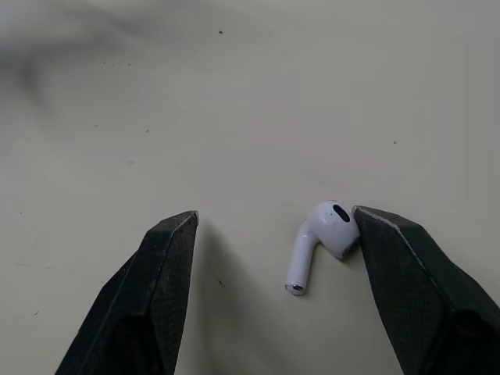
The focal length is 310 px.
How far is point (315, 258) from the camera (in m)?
0.107
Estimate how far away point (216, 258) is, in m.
0.113
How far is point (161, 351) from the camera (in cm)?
6.4
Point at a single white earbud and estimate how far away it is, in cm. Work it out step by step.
Position in the image: (322, 238)
Opposite edges: (288, 290), (347, 208)
Size in the image = √((347 - 288)² + (290 - 208)²) = 101 px
Physical size ≈ 3.5 cm
Distance from the camera = focal length · physical size / size in the image = 310 · 3.5 / 101 = 10.7 cm
